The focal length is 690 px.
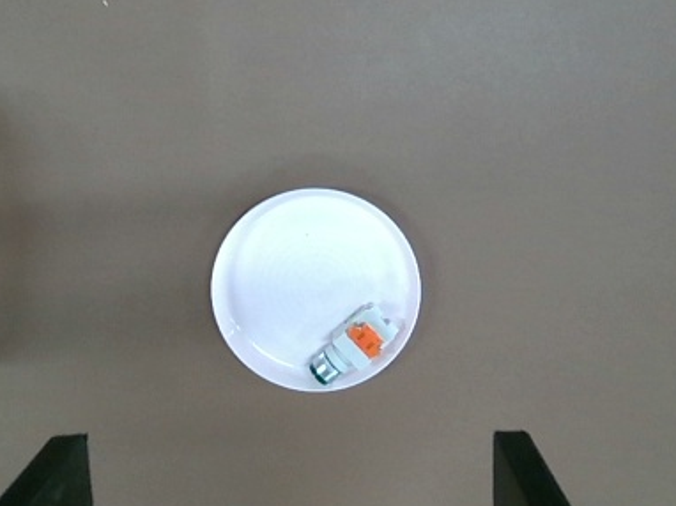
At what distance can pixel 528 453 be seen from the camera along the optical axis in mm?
138

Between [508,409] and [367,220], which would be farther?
[508,409]

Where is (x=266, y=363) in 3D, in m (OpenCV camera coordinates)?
(-0.065, 0.099, 0.630)

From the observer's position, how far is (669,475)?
0.660m

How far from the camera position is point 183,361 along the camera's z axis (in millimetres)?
642

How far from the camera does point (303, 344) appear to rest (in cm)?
63.2

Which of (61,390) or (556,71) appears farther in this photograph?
(61,390)

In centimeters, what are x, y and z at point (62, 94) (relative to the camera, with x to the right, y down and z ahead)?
(-24.3, -14.0, 59.1)

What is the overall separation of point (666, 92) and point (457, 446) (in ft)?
1.217

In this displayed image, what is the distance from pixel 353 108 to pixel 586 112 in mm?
204

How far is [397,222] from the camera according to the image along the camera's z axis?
2.008ft

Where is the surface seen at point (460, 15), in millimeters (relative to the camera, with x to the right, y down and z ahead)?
(105, -204, 572)

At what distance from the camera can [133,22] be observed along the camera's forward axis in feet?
1.893

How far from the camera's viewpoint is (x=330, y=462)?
0.662 metres

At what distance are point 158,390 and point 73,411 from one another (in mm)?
84

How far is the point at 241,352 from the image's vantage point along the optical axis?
622 millimetres

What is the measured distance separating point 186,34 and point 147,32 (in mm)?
34

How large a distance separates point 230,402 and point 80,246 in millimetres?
199

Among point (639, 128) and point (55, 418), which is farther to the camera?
point (55, 418)

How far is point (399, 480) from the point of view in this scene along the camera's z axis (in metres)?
0.665

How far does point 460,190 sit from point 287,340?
20.7cm
